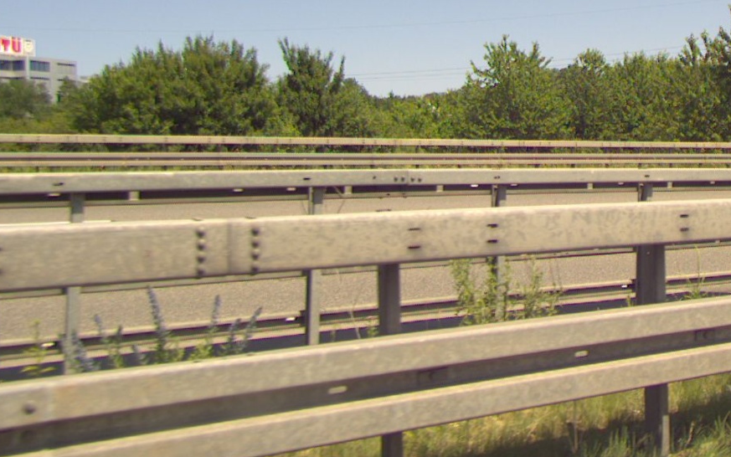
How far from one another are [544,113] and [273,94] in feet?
48.0

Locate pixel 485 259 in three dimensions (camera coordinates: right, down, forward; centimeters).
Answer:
(48, 12, 331)

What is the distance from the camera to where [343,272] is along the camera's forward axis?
3.07 metres

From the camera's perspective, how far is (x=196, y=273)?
9.65ft

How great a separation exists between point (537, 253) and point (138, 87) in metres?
39.9

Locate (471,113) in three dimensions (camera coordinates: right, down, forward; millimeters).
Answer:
(6035, -6355, 47411)

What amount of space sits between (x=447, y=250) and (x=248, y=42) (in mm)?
43556

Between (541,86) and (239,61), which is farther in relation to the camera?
(541,86)

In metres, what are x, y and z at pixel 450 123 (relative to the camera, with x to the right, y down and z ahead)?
(4.95, -5.92, 48.57)

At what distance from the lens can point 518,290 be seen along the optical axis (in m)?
5.08

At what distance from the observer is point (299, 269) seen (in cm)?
303

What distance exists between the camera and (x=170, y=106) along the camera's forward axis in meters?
41.3

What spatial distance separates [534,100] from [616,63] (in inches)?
335

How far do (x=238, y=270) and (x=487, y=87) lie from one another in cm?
4542

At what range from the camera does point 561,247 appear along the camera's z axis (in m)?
3.39

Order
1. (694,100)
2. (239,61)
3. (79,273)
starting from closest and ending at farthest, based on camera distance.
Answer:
(79,273)
(694,100)
(239,61)

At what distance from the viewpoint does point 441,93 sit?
5048 cm

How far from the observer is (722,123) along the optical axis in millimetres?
30780

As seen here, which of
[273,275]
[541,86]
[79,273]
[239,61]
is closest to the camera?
[79,273]

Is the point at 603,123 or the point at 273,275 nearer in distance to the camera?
the point at 273,275

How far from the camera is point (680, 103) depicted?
32343mm

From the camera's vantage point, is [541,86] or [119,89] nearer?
[119,89]

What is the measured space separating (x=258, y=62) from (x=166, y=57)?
15.6 ft
